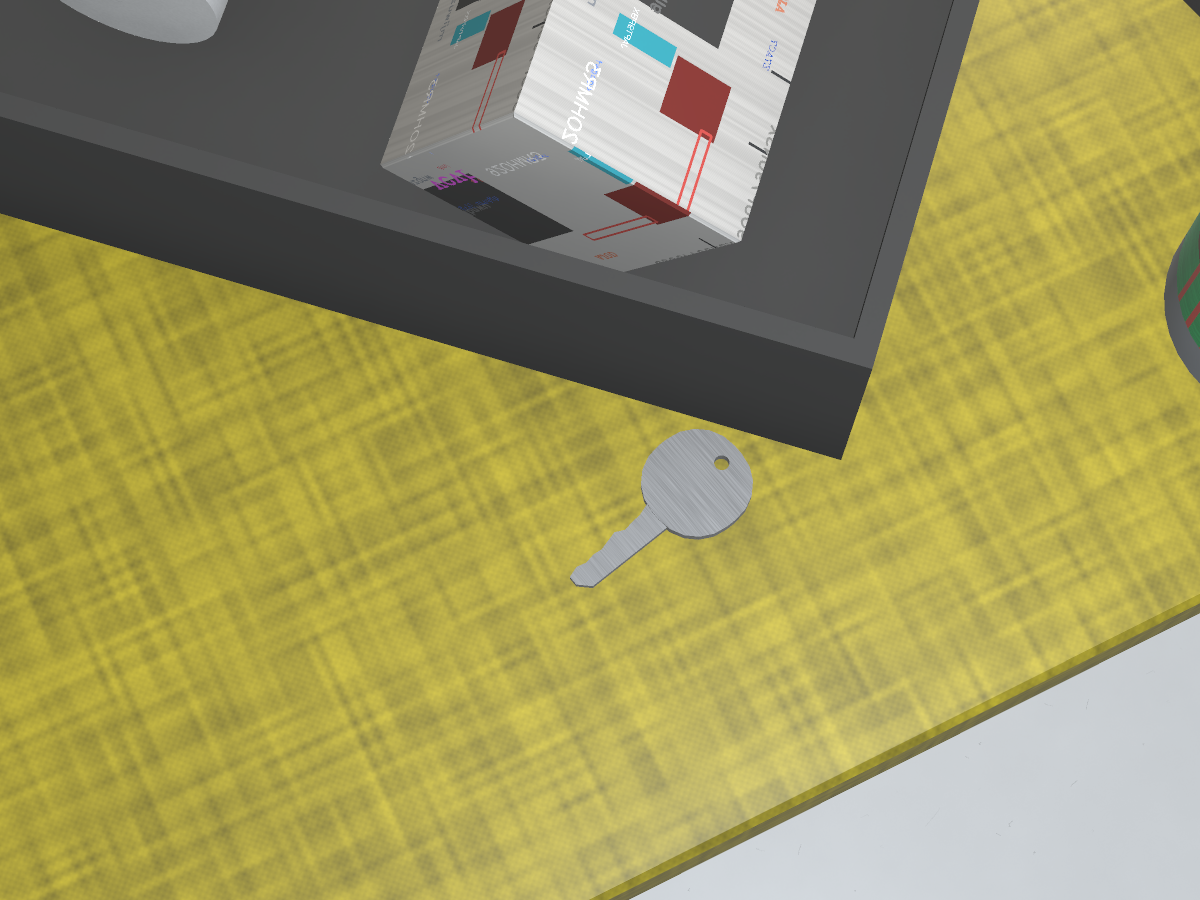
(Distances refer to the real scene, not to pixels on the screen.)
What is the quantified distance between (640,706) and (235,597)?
0.108 m

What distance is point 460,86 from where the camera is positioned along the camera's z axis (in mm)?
575

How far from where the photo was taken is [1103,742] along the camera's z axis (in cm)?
129.7

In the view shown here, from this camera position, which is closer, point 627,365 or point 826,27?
point 627,365

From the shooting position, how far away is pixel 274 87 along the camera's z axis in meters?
0.646

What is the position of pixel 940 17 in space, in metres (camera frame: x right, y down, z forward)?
(0.094, -0.119, 0.652)

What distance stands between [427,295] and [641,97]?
3.03 inches

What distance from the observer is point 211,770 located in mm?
596

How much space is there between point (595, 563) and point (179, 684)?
4.34 inches

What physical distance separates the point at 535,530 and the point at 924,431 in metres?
0.105

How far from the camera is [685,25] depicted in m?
0.570

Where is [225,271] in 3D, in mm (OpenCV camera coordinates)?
(-99, -47, 627)

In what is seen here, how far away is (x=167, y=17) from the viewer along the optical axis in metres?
0.632

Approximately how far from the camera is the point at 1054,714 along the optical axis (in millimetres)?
1301

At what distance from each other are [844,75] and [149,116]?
0.622ft

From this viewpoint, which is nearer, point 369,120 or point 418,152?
point 418,152

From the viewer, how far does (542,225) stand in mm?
602

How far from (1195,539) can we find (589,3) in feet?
0.689

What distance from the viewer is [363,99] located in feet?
2.116

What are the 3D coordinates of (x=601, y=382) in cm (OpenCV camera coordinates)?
(0.0, -1.8, 61.8)
